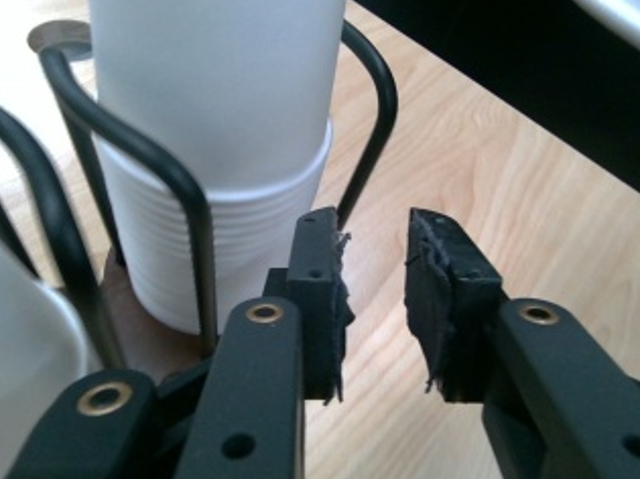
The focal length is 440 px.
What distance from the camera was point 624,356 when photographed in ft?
0.83

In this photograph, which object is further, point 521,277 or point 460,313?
point 521,277

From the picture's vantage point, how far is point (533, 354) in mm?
62

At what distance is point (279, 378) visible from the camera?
0.06 meters

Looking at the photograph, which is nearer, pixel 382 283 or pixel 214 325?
pixel 214 325

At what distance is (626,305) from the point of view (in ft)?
0.91

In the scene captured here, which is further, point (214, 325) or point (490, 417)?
point (214, 325)

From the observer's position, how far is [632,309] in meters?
0.28

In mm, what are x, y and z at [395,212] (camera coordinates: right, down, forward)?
(48, -18, 282)

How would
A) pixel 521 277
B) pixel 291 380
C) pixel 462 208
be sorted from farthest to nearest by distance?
pixel 462 208
pixel 521 277
pixel 291 380

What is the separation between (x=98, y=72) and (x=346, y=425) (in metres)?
0.17

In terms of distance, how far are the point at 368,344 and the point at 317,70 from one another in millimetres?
151

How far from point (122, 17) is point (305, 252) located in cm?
6.4

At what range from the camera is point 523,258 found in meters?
0.28

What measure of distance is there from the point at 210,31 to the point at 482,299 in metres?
0.08

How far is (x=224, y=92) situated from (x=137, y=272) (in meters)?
0.10

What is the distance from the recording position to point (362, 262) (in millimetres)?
255

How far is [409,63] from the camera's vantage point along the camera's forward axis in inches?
15.46

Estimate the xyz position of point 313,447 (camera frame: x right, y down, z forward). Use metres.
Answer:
(-0.003, 0.091, 0.192)

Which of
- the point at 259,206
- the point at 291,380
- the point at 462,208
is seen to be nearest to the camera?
the point at 291,380

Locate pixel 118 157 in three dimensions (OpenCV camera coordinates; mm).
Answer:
(-57, -23, 125)

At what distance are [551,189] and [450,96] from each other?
117 mm

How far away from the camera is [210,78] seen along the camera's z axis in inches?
3.93
